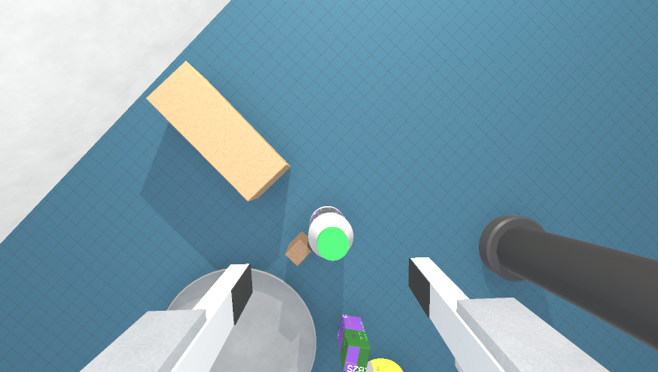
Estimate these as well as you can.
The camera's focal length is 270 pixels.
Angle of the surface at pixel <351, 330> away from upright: 0°
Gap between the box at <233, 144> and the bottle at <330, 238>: 6.6cm
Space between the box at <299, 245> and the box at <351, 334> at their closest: 10.3cm
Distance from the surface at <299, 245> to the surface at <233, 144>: 13.7cm
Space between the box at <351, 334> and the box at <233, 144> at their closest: 19.8cm
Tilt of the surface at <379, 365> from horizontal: 90°
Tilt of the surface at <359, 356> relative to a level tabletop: 0°
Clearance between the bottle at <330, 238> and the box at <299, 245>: 0.7cm
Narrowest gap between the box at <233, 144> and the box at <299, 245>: 7.3cm
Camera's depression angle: 87°
